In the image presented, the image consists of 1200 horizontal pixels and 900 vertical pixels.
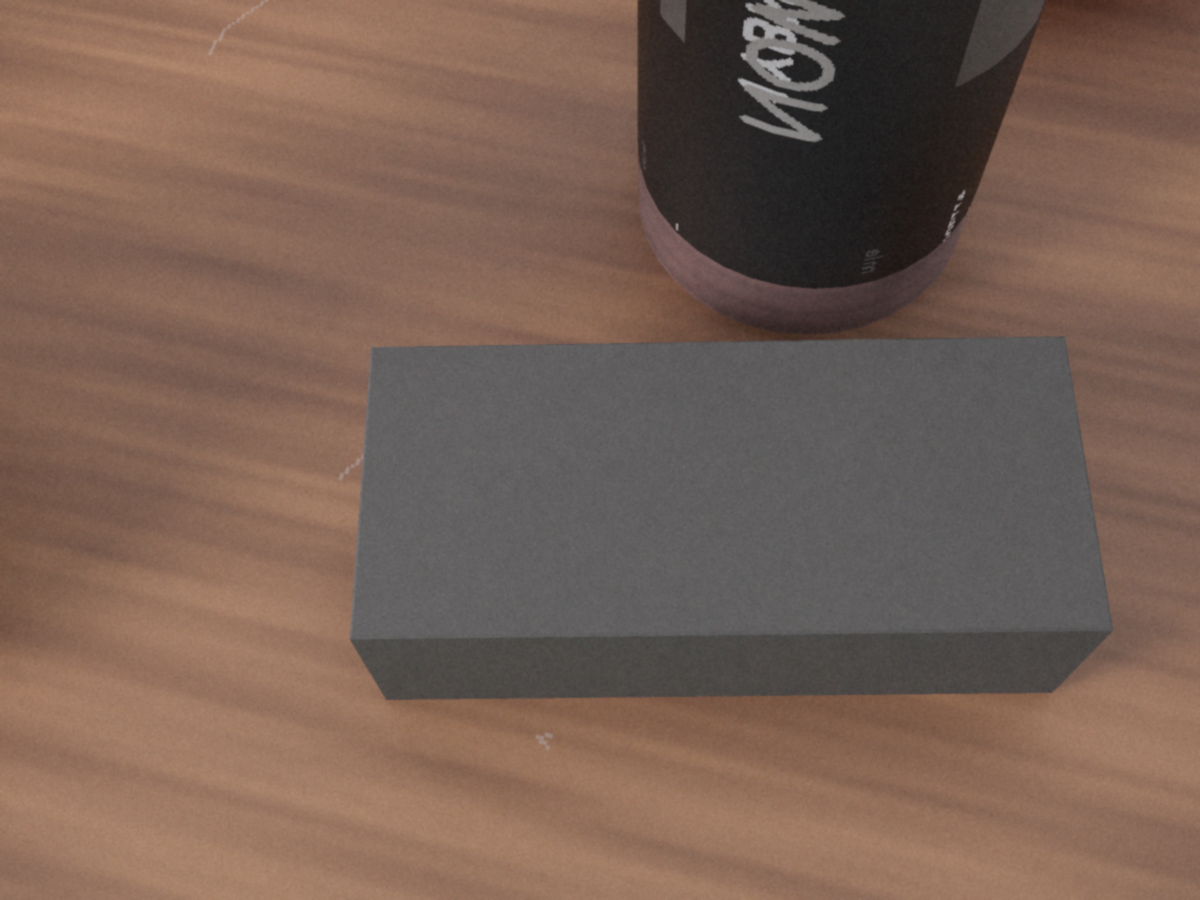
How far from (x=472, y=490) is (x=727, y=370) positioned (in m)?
0.040

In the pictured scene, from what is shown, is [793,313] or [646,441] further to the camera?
[793,313]

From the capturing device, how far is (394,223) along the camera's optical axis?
253 millimetres

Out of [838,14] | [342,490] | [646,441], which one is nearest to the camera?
[838,14]

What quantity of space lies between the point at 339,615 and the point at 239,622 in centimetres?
1.6

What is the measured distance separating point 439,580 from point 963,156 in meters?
0.097

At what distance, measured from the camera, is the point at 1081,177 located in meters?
0.253

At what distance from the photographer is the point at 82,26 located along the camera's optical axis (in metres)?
0.274

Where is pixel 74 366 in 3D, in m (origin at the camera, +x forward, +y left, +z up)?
(0.242, 0.090, 0.014)

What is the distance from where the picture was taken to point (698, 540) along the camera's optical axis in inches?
7.58

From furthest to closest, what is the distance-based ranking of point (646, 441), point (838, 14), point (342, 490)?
point (342, 490) > point (646, 441) > point (838, 14)

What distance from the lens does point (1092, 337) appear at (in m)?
0.240

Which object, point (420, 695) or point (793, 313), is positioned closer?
point (420, 695)

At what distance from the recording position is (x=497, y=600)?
19.0cm

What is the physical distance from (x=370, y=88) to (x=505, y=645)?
0.406ft

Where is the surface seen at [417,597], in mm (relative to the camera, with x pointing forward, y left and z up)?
(190, 24, -20)

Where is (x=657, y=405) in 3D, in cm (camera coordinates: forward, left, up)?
(20.1, -0.8, 0.6)

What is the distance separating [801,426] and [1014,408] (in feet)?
0.099

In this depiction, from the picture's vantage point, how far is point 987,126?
8.07 inches

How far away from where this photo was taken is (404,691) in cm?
21.1

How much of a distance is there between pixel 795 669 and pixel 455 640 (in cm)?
4.9

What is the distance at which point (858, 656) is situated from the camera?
19.6 cm
